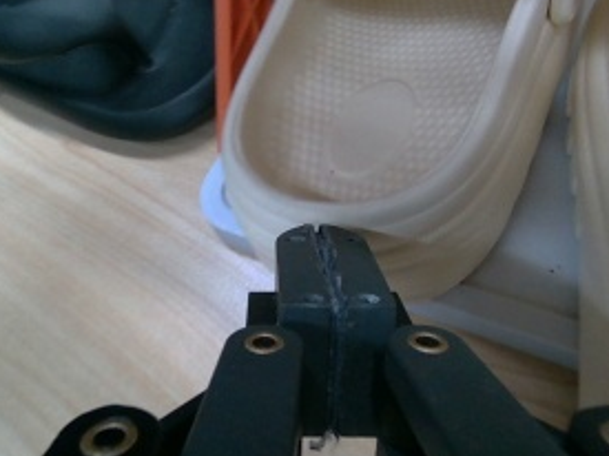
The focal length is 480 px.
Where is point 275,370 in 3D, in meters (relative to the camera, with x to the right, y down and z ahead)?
(-0.004, 0.020, 0.066)

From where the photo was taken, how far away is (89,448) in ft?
0.173

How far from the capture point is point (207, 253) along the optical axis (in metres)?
0.190

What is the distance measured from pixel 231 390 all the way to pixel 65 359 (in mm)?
149

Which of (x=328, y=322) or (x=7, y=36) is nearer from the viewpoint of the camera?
(x=328, y=322)

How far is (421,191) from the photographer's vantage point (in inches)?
3.81

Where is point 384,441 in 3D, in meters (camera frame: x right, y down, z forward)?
(0.013, 0.035, 0.078)

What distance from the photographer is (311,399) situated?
0.081 meters

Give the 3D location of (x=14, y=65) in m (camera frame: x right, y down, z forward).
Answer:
(-0.153, -0.086, 0.247)

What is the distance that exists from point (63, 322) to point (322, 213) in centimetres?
14.1

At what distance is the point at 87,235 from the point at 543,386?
0.186 meters

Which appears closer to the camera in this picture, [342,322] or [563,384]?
[342,322]

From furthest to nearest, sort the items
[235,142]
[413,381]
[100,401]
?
1. [100,401]
2. [235,142]
3. [413,381]

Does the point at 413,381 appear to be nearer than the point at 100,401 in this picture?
Yes

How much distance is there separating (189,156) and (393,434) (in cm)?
17.3

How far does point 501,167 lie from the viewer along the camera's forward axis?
113 mm

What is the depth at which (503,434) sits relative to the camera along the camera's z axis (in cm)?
5.5

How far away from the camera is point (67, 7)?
22.1 cm

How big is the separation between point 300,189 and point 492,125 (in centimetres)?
4.8

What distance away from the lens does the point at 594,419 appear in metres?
0.059

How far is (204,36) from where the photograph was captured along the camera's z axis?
0.242 meters

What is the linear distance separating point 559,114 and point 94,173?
0.202 meters

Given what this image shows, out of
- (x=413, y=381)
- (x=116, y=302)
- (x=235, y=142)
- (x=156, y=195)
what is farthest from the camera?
(x=156, y=195)
